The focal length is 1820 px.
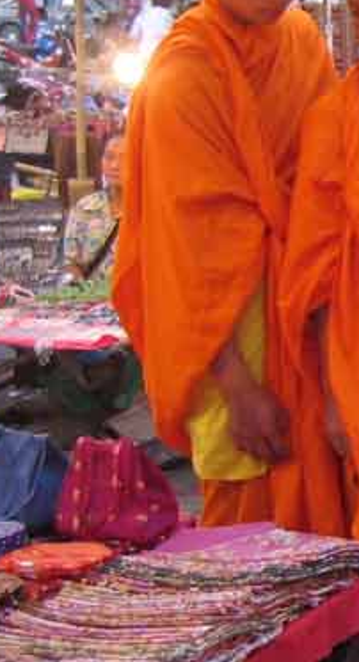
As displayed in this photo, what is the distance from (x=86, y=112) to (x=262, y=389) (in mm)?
7008

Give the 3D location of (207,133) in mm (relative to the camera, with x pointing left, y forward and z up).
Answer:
(-55, 3639, 397)

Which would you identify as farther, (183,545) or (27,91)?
(27,91)

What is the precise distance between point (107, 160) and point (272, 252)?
4106mm

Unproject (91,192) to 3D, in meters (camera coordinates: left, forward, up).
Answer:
(0.41, 8.39, 0.64)

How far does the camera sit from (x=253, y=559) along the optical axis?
10.8 feet

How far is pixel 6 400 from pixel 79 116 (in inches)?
86.3

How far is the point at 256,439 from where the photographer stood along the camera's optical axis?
12.2 ft

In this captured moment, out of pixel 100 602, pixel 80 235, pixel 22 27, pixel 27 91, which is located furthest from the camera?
pixel 22 27

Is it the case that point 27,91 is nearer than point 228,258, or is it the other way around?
point 228,258

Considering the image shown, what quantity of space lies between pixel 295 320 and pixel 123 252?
402 mm

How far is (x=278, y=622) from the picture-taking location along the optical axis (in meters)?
3.05

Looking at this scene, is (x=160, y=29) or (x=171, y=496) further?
(x=160, y=29)

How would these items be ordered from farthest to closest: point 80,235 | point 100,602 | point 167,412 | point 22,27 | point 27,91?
1. point 22,27
2. point 27,91
3. point 80,235
4. point 167,412
5. point 100,602

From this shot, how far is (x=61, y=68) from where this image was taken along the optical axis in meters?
17.7

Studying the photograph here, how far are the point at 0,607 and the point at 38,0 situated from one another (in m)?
25.2

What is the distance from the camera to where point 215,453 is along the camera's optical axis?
3809mm

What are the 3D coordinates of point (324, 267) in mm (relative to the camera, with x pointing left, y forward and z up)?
(-290, 3624, 128)

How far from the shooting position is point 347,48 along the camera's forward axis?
1100cm

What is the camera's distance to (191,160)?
3.62 metres

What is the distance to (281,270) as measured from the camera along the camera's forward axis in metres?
3.67

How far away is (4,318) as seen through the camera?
6679 millimetres

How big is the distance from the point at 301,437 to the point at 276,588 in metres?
0.66
